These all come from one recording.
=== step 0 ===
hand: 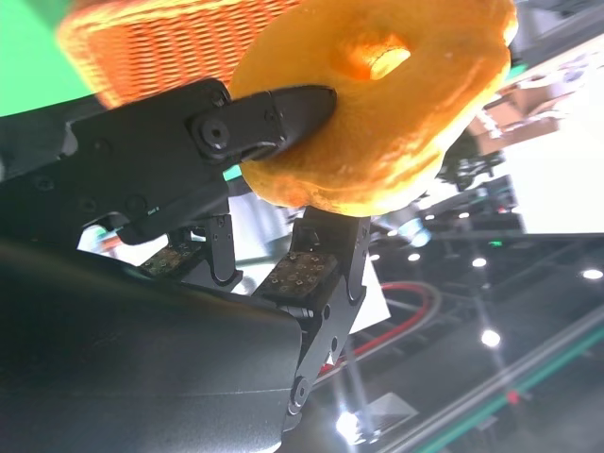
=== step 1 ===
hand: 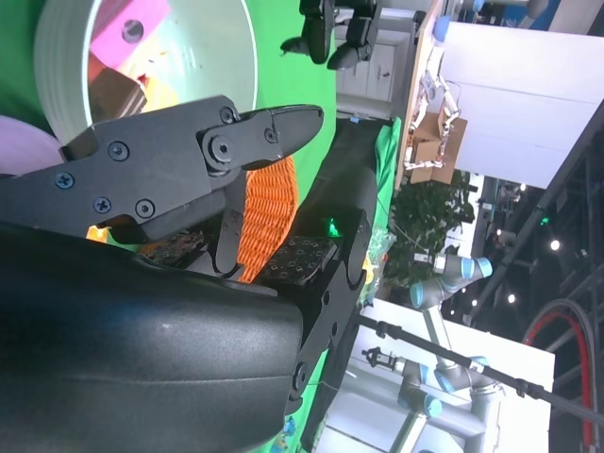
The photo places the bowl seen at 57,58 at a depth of 0.7 ft.
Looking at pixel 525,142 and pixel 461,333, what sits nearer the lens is pixel 461,333.
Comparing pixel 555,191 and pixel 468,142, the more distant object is pixel 555,191.
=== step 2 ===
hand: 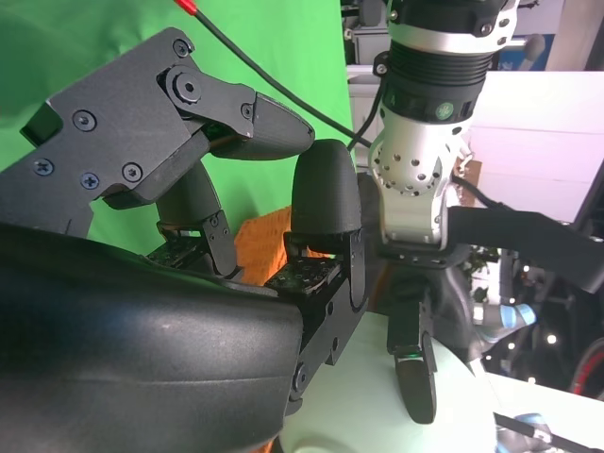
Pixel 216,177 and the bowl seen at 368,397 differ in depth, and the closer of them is the bowl seen at 368,397.
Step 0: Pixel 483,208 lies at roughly 19.7 ft from the camera.
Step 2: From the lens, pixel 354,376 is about 1.0 ft away.
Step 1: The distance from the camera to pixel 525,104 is 7.7 ft.
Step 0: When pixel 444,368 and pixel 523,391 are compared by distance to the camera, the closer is pixel 523,391.
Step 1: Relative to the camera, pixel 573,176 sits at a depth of 17.7 ft.
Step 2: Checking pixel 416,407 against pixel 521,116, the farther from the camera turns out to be pixel 521,116.
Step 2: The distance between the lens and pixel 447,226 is 0.9 ft.
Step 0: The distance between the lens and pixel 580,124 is 7.0 ft.
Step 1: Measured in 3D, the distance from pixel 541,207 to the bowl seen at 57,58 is 22.7 ft.
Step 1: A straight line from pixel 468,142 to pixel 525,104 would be 1.5 ft long.
